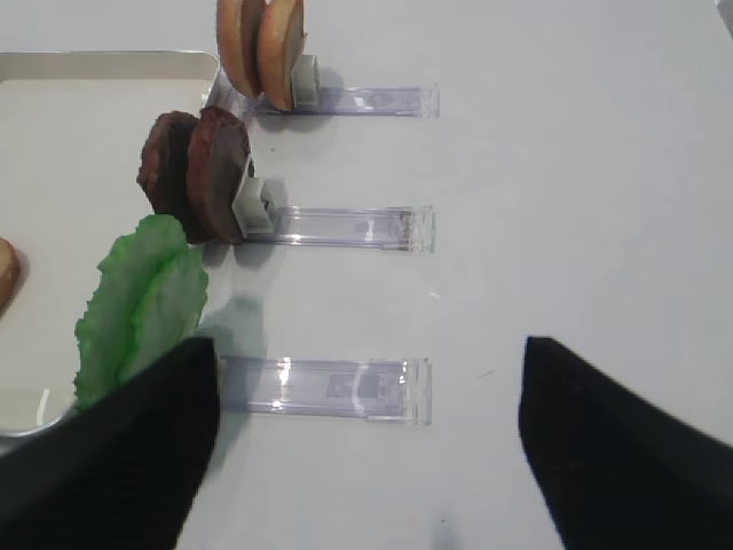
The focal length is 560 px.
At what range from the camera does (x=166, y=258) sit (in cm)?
29.0

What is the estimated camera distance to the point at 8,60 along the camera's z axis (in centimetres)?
54.9

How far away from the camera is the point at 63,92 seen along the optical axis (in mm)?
540

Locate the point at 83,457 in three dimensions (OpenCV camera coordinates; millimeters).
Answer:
(-37, 26, 73)

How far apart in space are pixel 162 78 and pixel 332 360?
35.2cm

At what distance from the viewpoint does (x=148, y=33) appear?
587 millimetres

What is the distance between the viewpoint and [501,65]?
1.712ft

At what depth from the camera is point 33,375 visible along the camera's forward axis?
360 millimetres

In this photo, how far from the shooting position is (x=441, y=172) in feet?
1.465

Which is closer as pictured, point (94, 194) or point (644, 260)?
point (644, 260)

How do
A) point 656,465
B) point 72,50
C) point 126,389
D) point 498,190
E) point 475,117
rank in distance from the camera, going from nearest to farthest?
point 656,465
point 126,389
point 498,190
point 475,117
point 72,50

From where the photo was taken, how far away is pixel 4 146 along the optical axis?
49.9 centimetres

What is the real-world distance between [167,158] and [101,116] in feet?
0.696

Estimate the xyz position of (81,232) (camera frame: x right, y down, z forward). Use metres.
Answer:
(-0.221, -0.020, 0.432)

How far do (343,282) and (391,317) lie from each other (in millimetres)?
44

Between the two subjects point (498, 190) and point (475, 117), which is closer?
point (498, 190)

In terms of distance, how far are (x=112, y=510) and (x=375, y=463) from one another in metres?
0.256

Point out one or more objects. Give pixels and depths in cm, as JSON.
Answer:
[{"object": "lettuce holder", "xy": [325, 386], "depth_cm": 34.4}]
